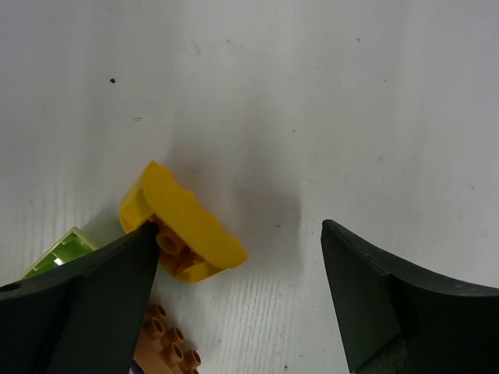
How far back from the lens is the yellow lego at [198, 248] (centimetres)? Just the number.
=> 13
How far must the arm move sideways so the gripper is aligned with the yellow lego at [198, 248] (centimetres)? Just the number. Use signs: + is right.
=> -2
